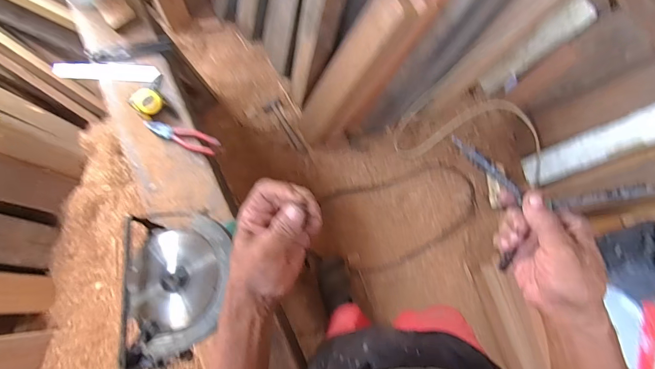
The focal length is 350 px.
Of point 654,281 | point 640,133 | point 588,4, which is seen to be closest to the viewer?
point 654,281

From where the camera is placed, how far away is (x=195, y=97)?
146.1 cm

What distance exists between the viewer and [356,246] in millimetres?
1384

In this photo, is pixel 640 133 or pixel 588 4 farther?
pixel 588 4

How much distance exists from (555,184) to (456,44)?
26.42 inches

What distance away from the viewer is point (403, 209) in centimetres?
140.6

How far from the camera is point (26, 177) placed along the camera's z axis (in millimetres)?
1112

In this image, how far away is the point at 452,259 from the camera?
1329mm

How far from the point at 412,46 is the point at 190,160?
2.567ft

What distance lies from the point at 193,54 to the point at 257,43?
299mm

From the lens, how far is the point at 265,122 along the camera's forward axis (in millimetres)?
1529

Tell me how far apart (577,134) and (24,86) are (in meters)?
1.978

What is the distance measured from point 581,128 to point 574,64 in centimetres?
24.3

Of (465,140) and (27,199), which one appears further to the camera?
(465,140)

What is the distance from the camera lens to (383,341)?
21.72 inches

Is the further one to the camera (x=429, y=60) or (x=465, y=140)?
(x=465, y=140)

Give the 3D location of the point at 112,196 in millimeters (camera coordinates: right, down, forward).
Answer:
(-691, 37, 1133)

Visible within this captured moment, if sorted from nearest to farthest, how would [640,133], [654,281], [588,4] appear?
[654,281], [640,133], [588,4]

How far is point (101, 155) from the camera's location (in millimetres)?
1220

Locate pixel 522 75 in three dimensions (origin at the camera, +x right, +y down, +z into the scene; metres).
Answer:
(0.812, -0.454, 1.467)

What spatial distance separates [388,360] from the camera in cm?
46.5

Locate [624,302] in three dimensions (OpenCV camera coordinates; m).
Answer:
(0.753, 0.300, 0.894)

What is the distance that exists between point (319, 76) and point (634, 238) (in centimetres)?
106.7
